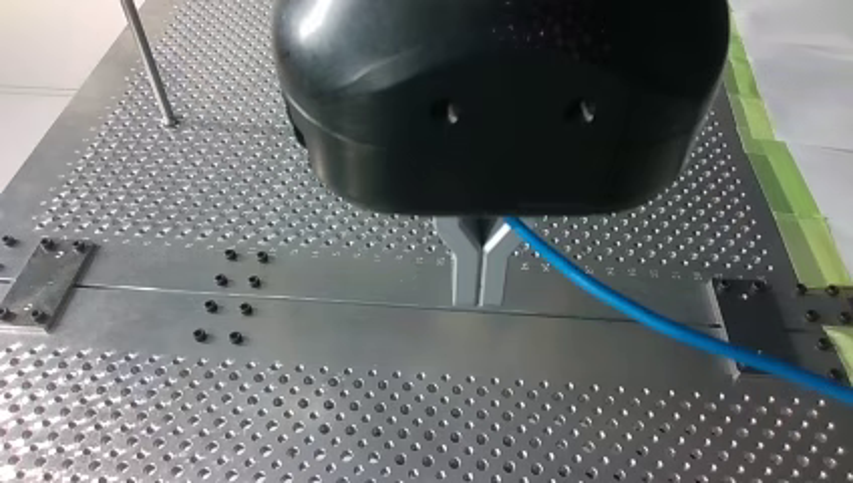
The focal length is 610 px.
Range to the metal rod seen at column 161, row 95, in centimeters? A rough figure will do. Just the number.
67
